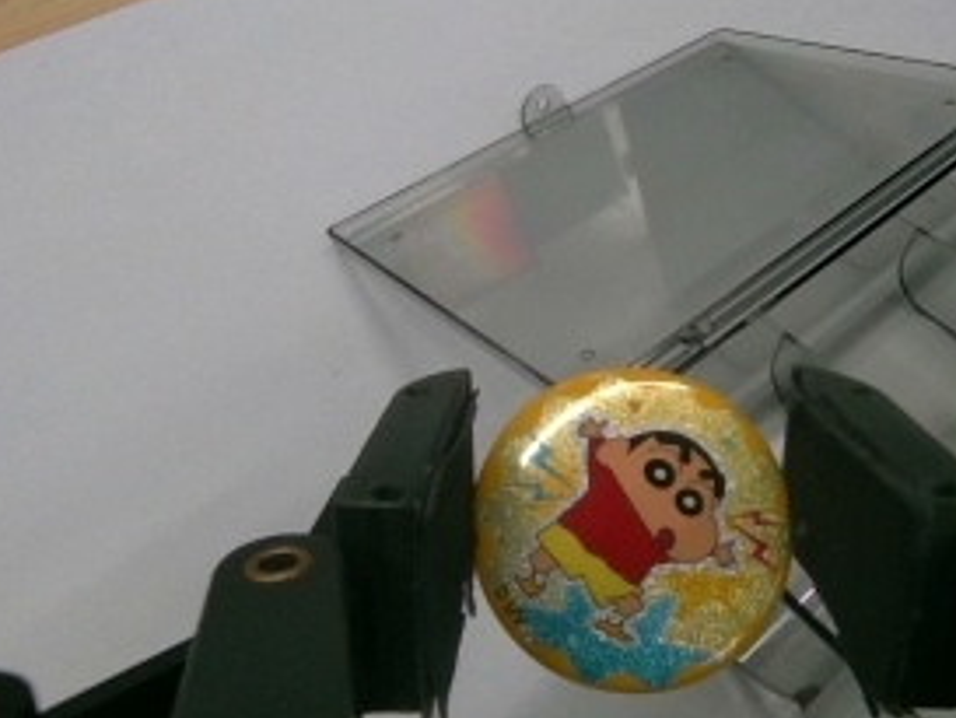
Q1. I'd like to know the width of the glittery gold round badge at pixel (632, 537). Reply in plain English.
A1. A grasp on the glittery gold round badge at pixel (632, 537) requires a jaw opening of about 3.8 cm.

Q2. What is the distance between the camera and the lid at pixel (621, 229)? Reply in plain English.
A2. Judging by eye, the lid at pixel (621, 229) is 24.5 cm from the camera.

Q3. What depth does the camera see the glittery gold round badge at pixel (632, 537) at? Reply in plain English.
A3. In camera coordinates, the glittery gold round badge at pixel (632, 537) has a depth of 9.1 cm.

